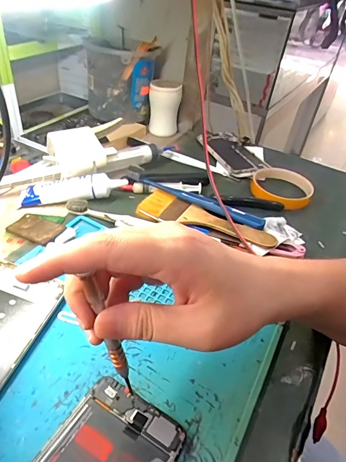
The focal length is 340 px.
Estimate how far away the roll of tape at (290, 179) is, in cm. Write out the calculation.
Edge pixels: (253, 175), (310, 199)
Physical size ≈ 8.7 cm
Apparent size = √((310 − 253)² + (199 − 175)²) = 62 px
Distance from the camera = focal length × physical size / apparent size = 340 × 8.7 / 62 = 47.7 cm
